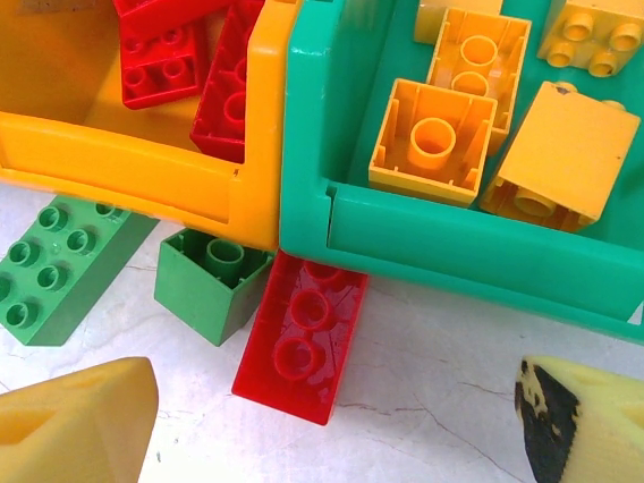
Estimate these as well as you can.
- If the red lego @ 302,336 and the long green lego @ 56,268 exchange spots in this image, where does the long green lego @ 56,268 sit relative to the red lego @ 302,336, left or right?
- right
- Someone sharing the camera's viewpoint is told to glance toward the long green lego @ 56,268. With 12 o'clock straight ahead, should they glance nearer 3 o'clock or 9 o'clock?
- 9 o'clock
